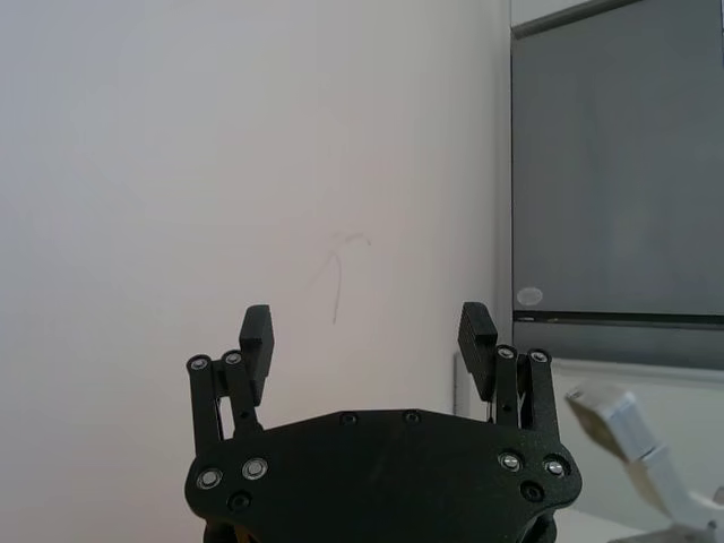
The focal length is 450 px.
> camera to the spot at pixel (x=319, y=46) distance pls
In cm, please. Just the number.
65.0
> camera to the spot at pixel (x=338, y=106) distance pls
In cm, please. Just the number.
68.8
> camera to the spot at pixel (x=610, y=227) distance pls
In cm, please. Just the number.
110.4
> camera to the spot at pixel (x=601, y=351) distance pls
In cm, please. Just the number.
109.9
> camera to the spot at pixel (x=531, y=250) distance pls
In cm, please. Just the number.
120.3
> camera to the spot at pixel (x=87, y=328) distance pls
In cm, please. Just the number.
39.4
